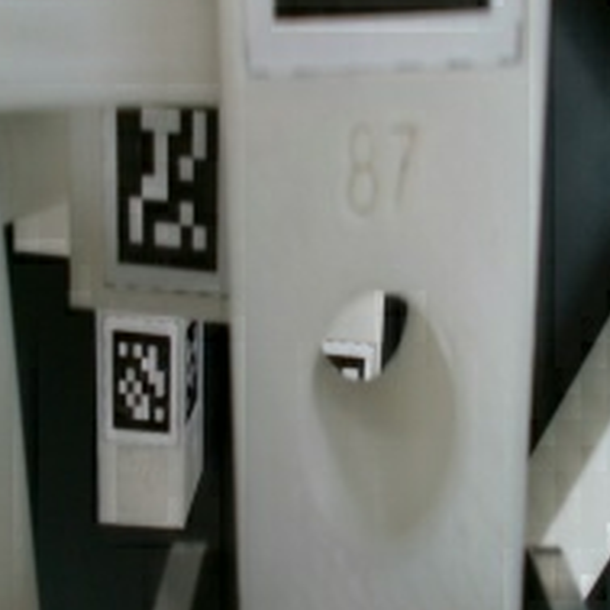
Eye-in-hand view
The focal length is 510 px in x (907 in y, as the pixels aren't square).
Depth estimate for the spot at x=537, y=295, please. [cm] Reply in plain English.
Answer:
Seen from the camera, the spot at x=537, y=295 lies at a depth of 19.6 centimetres.
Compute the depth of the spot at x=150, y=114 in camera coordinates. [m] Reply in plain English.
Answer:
The spot at x=150, y=114 lies at roughly 0.106 metres from the camera.
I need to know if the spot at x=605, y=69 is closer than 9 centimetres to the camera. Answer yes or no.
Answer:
no
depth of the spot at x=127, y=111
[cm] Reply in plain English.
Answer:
In this image, the depth of the spot at x=127, y=111 is roughly 10.6 centimetres.
